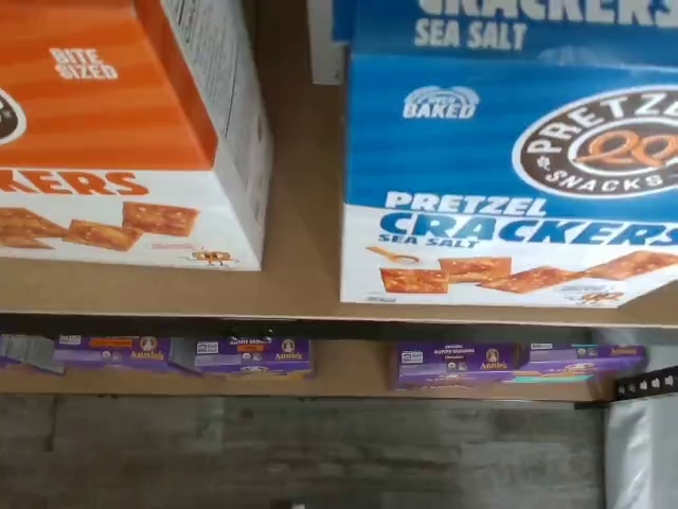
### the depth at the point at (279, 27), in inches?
Approximately 14.5 in.

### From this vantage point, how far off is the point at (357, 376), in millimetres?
Its depth is about 970 mm.

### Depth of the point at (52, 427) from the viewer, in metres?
It's 1.020 m away.

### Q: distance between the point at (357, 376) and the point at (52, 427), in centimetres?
Roughly 49.4 cm in a straight line.

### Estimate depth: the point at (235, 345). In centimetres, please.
The depth is 78.6 cm.

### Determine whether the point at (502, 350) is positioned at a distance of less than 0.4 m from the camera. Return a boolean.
False

